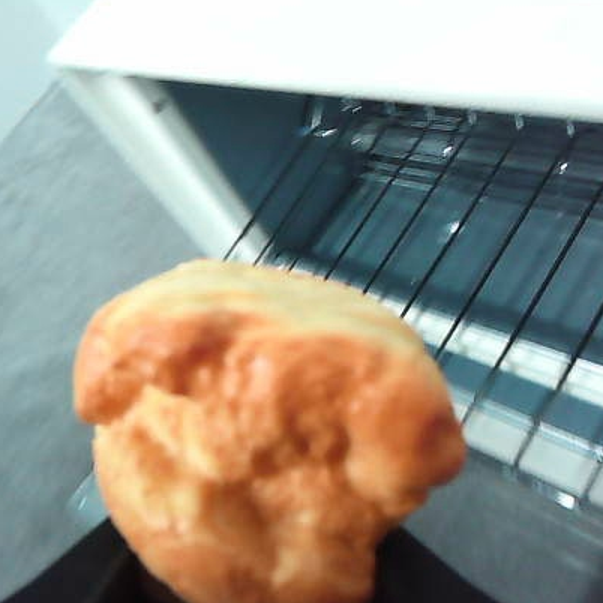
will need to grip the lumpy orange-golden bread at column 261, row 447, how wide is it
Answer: 4.5 cm
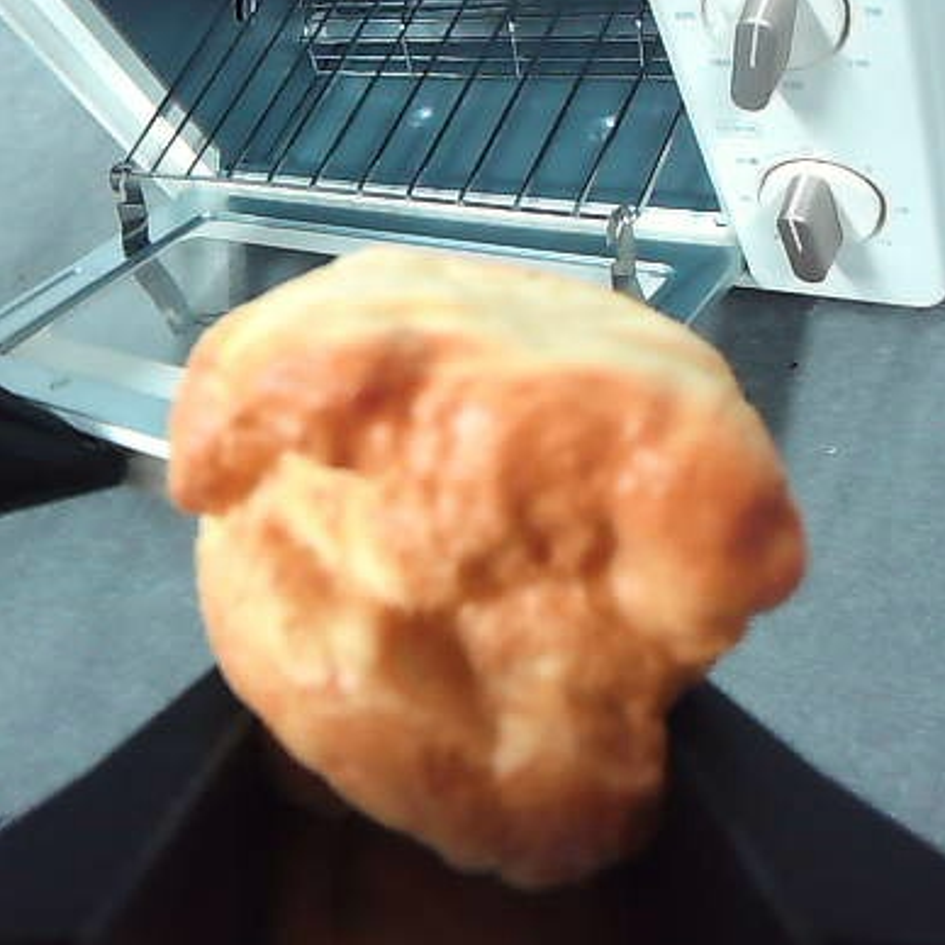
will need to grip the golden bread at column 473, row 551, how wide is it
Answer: 4.6 cm
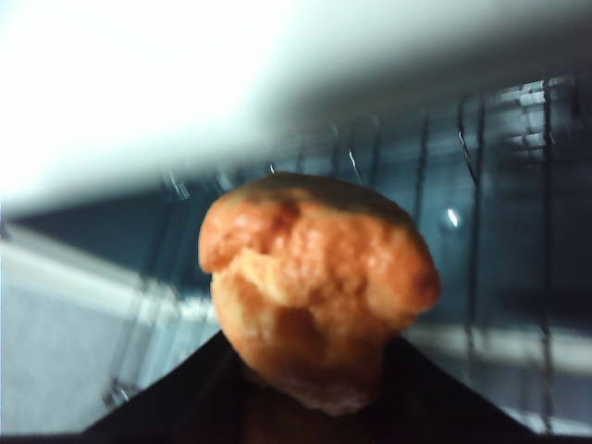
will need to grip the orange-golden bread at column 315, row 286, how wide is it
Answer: 4.6 cm
